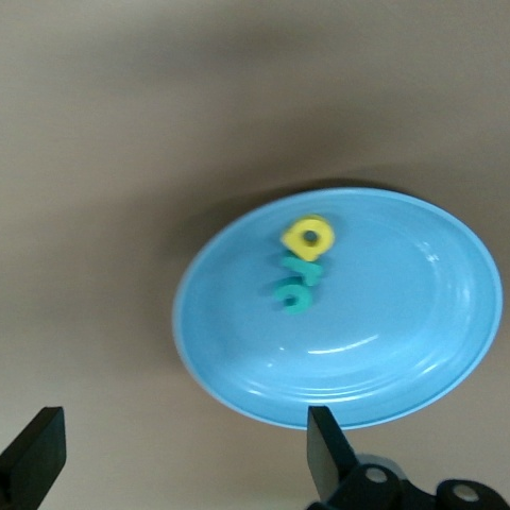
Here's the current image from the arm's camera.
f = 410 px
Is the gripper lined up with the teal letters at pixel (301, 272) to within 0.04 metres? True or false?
False
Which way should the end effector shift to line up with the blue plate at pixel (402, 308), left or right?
Right, I think.
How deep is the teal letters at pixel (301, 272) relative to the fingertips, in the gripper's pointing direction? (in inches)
Around 3.8 inches to go.
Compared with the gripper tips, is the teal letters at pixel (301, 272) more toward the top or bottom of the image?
The teal letters at pixel (301, 272) is closer to the top edge than the gripper tips.
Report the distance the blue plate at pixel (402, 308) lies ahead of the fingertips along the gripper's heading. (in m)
About 0.103 metres.
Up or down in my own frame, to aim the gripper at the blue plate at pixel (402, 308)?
In gripper coordinates, pointing straight at the blue plate at pixel (402, 308) requires the gripper to move up.
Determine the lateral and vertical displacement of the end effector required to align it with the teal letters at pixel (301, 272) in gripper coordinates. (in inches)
Move the gripper 2.5 inches right and 1.8 inches up.
